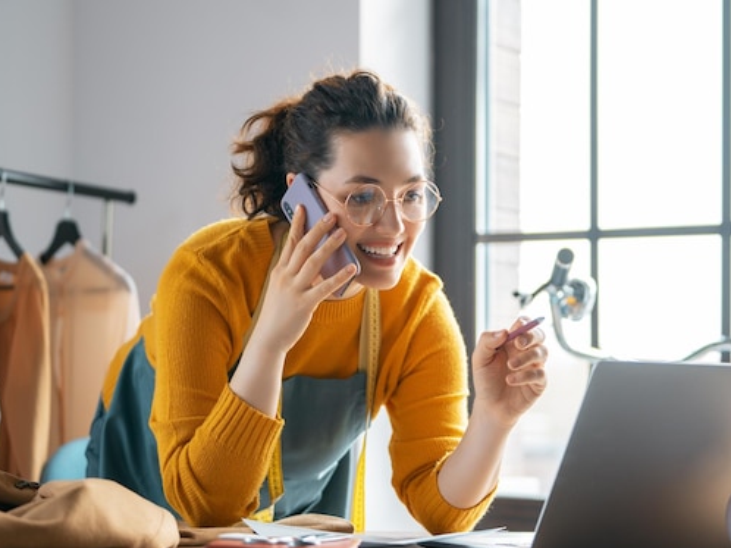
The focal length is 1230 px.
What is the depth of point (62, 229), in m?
2.89
